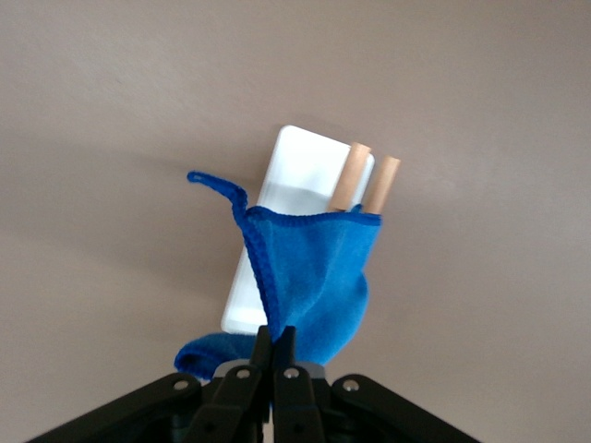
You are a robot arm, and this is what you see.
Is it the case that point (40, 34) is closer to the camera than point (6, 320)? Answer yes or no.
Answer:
Yes.
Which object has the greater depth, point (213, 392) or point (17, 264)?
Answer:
Point (17, 264).
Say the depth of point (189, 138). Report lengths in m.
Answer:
About 0.358 meters.
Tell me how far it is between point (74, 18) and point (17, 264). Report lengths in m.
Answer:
About 0.239 meters.
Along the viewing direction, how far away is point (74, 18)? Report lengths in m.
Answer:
About 0.312 meters.
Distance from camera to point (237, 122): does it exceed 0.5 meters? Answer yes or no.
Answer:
No.
